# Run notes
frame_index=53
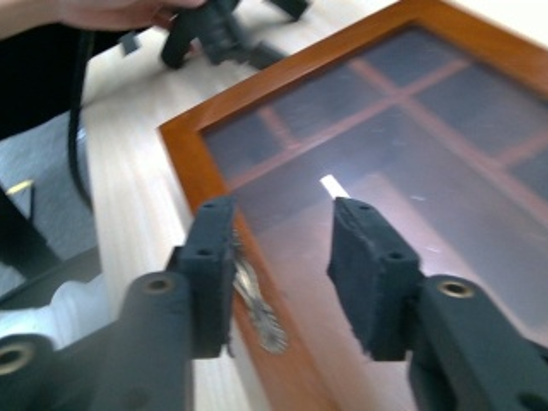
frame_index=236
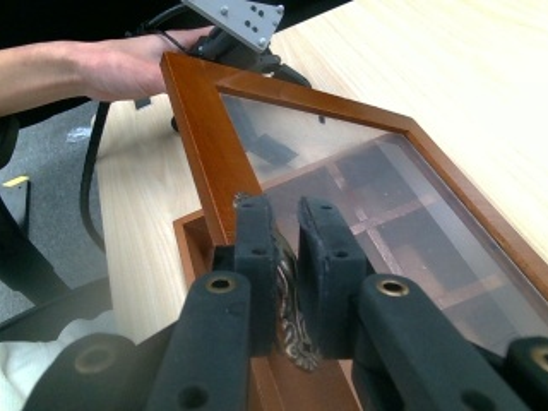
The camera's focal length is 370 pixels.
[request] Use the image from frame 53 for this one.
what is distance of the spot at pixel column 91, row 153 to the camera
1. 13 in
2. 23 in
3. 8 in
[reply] 1
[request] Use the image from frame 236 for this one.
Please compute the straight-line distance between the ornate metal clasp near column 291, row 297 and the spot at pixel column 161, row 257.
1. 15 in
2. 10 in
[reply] 2
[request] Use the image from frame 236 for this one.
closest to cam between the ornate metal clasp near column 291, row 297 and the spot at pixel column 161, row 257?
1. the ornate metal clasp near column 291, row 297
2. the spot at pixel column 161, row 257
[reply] 1
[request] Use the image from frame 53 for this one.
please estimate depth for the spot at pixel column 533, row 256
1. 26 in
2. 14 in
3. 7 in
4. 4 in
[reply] 3
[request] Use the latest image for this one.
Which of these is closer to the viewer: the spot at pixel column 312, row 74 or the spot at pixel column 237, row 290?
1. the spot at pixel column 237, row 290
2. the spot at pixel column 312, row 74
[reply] 1
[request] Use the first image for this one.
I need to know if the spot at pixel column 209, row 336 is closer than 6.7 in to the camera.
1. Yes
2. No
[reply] 1
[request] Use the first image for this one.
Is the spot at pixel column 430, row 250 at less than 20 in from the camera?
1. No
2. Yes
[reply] 2
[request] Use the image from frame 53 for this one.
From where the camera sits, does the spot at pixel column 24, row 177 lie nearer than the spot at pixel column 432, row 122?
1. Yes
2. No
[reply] 2
